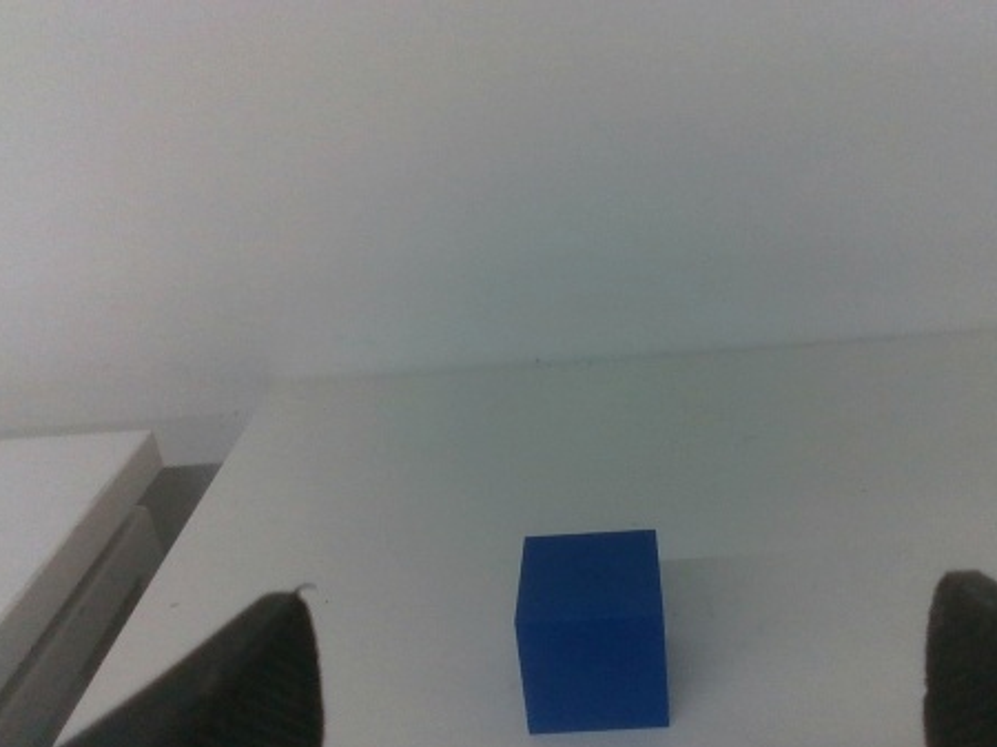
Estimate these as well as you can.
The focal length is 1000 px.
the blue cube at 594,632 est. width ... 0.049 metres
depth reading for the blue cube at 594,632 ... 0.337 metres
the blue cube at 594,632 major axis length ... 0.070 metres
